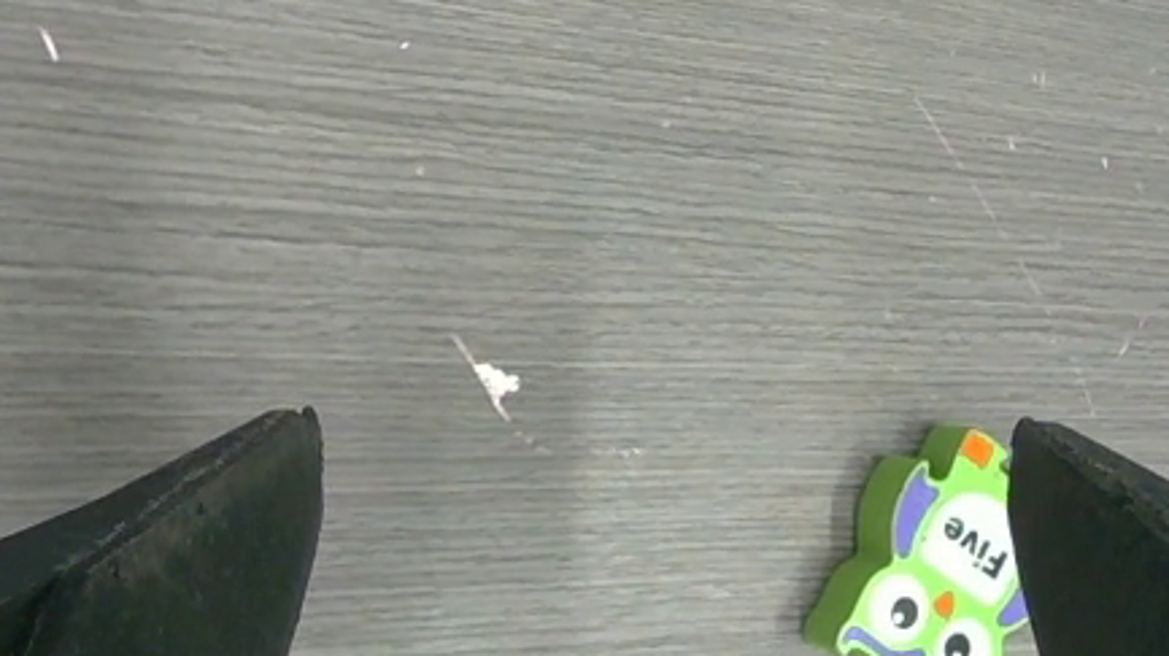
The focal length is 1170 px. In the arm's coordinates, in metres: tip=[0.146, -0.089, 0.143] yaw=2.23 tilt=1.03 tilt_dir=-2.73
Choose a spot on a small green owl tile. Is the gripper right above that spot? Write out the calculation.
Small green owl tile: pixel (913, 616)
Spot straight below the gripper: (444, 443)
Error right in the picture: about 0.117 m
Error up in the picture: about -0.044 m
Picture right, in the arm's axes = (cos(yaw), sin(yaw)) = (cos(2.23), sin(2.23)) = (-0.612, 0.790)
Picture up, in the arm's axes = (-sin(yaw), cos(yaw)) = (-0.790, -0.612)
Move = error right * picture right + error up * picture up = 0.117 * (-0.612, 0.790) + (-0.044) * (-0.790, -0.612) = (-0.037, 0.119) m
New position = tip + move = (0.146, -0.089) + (-0.037, 0.119) = (0.109, 0.030) m
Distance to move = sqrt((-0.037)^2 + 0.119^2) = 0.125 m
Lined up (within 0.02 m)? 0.125 >= 0.02, so no
